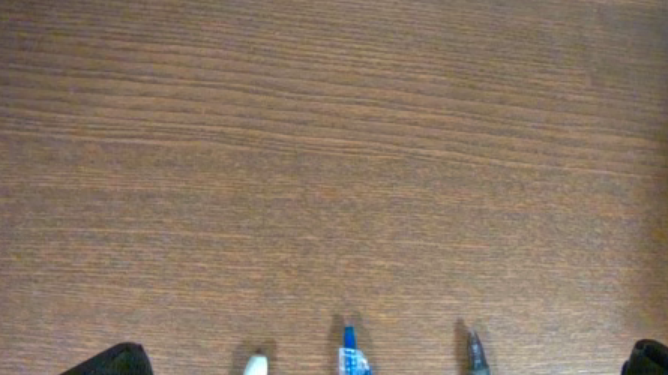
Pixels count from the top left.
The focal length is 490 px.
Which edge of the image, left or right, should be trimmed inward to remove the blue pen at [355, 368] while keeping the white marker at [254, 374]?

right

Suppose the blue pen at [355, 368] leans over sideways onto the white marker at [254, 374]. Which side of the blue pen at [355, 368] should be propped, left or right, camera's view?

left

